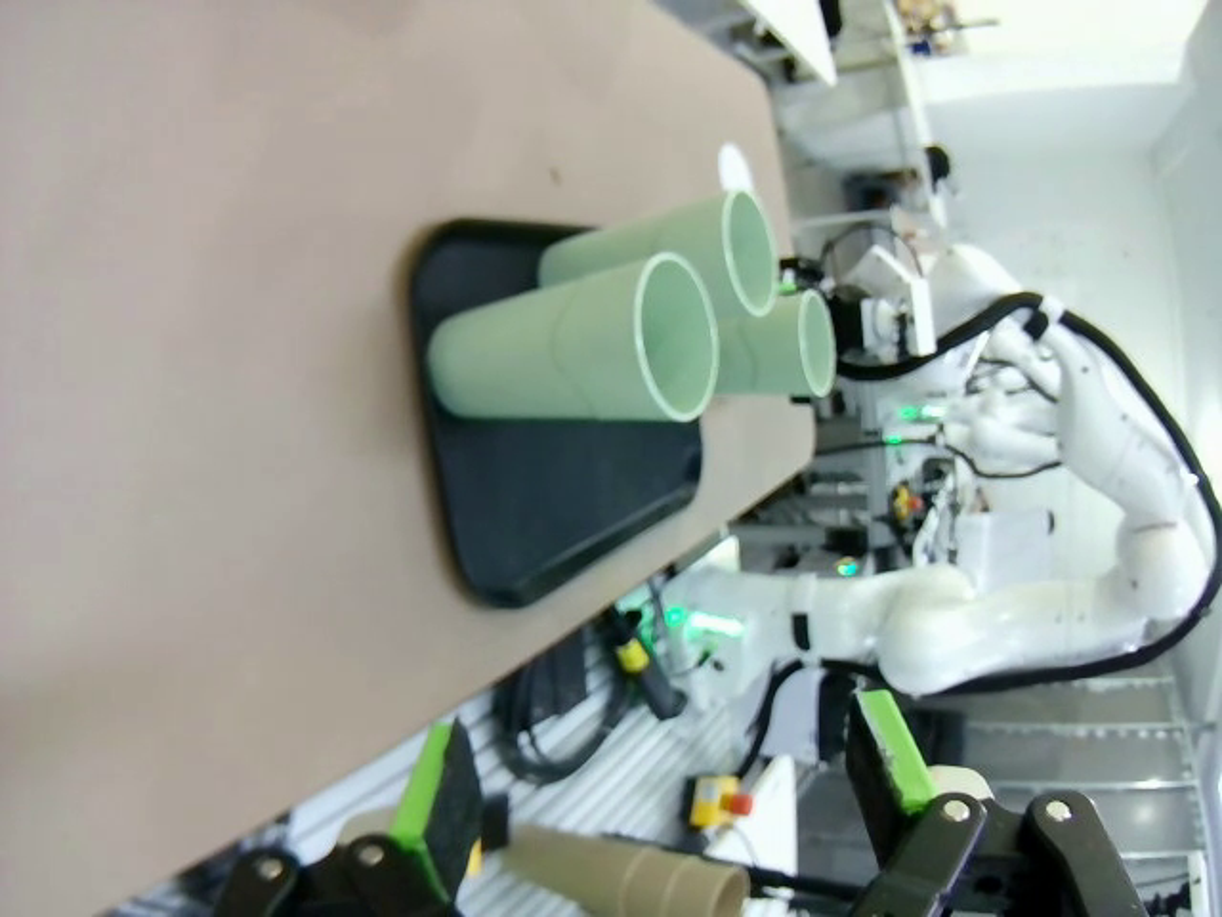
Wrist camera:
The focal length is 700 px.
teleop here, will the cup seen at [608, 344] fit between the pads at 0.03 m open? no
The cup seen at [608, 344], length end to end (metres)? 0.171 m
